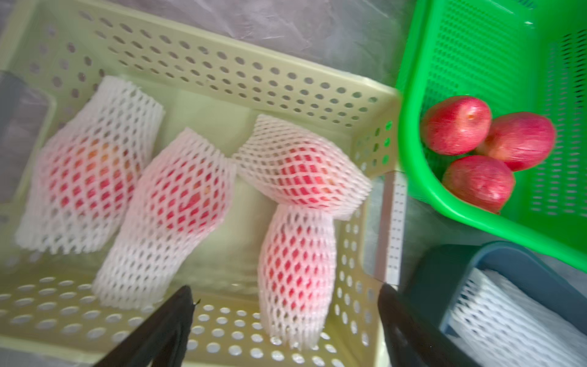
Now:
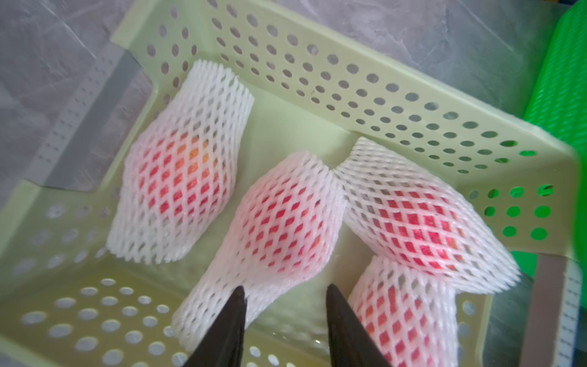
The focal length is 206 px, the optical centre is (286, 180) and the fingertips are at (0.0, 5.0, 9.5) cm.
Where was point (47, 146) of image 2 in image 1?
out of view
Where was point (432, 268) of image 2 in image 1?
[311, 203]
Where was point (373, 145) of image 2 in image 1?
[268, 119]
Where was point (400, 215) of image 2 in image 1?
[284, 169]
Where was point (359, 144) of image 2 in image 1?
[258, 121]
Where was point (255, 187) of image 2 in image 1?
[148, 171]
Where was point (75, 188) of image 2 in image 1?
out of view
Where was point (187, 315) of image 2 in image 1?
[108, 282]
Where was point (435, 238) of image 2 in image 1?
[307, 180]
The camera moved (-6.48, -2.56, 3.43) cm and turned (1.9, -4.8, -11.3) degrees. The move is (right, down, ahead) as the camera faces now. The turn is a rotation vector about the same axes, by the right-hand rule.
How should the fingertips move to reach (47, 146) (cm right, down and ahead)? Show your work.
Match in image 1: out of view, so can't triangulate
Depth ≈ 10.4 cm
Right of the camera ≈ -12.2 cm
Down from the camera ≈ -1.6 cm
Offset = (right, down, depth) - fingertips = (-12.2, -1.6, 10.4) - (0.0, 5.0, 9.5) = (-12.2, -6.6, 0.9) cm
Would closing now pinch that exact spot? no
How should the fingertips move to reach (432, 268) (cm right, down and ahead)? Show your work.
Match in image 1: (311, 203)
Lens distortion: small
With the camera's turn undone = (311, 203) rotated by (-1.9, 4.8, 11.3) degrees = (323, 217)
Disparity in x = 323 - 432 = -109 px
Pixels from centre = 323 - 286 = 37 px
Depth = (focal length × move right - pixels from centre × move ahead) / disparity = (206 × (-6.48) - 37 × 3.43) / (-109) = (-1334.88 - 126.91) / (-109) = -1461.79 / (-109) = 13.4 cm
Right of the camera ≈ 9.5 cm
Down from the camera ≈ 5.4 cm
Offset = (right, down, depth) - fingertips = (9.5, 5.4, 13.4) - (0.0, 5.0, 9.5) = (9.5, 0.4, 3.9) cm
Would closing now pinch that exact spot? no
